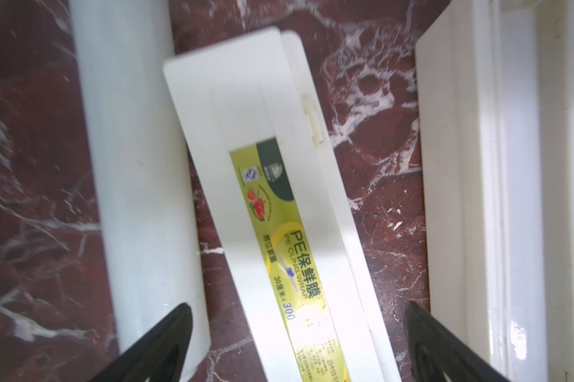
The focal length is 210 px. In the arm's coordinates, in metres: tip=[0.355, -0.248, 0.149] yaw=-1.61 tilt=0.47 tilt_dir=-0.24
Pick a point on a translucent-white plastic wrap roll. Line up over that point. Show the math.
Translucent-white plastic wrap roll: at (121, 29)
Where the gripper would land: (289, 273)
Gap right in the image ≈ -0.122 m
Gap up in the image ≈ 0.163 m
Image right, in the arm's axes = (cos(yaw), sin(yaw)) = (cos(-1.61), sin(-1.61)) = (-0.039, -0.999)
Image up, in the arm's axes = (-sin(yaw), cos(yaw)) = (0.999, -0.039)
Move = gap right × image right + gap up × image up = -0.122 × (-0.039, -0.999) + 0.163 × (0.999, -0.039) = (0.168, 0.116) m
New position = tip + move = (0.355, -0.248) + (0.168, 0.116) = (0.523, -0.132) m
Length of the move = √(0.168² + 0.116²) = 0.204 m
Lined up before the move (within 0.02 m)? 0.204 ≥ 0.02, so no
